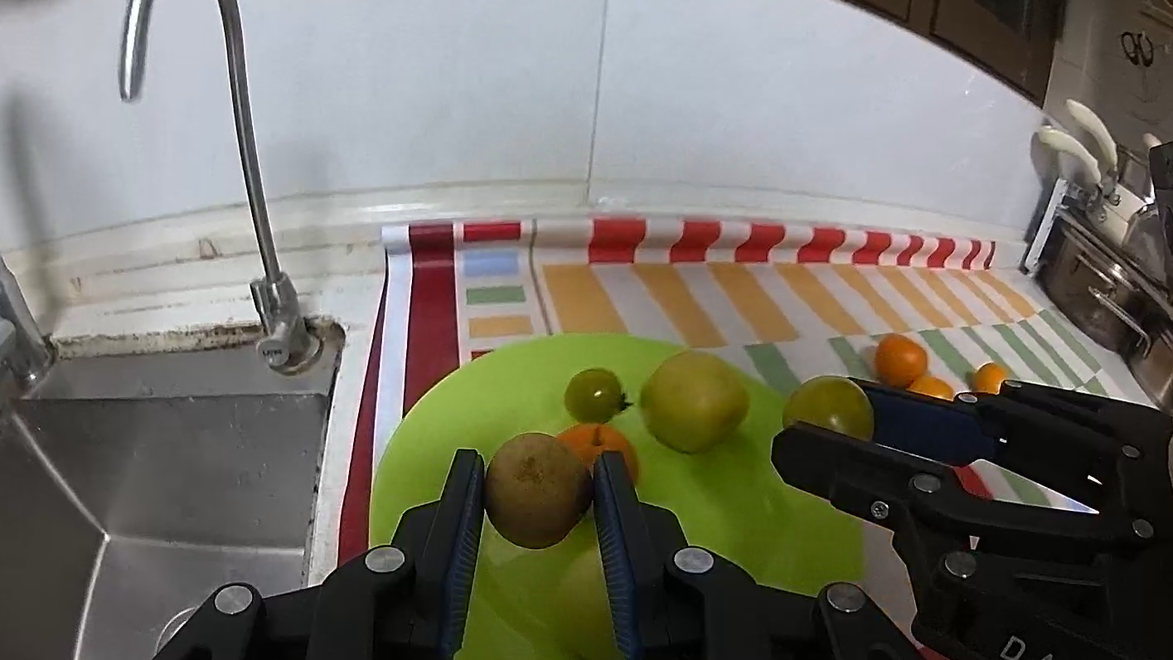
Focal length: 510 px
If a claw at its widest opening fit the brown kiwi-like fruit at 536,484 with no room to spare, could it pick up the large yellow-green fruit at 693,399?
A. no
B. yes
A
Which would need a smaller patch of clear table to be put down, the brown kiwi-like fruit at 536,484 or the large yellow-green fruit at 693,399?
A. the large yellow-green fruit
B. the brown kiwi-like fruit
B
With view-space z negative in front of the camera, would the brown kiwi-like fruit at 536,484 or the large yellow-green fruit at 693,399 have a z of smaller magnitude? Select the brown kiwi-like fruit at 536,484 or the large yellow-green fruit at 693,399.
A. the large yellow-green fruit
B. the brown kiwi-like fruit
B
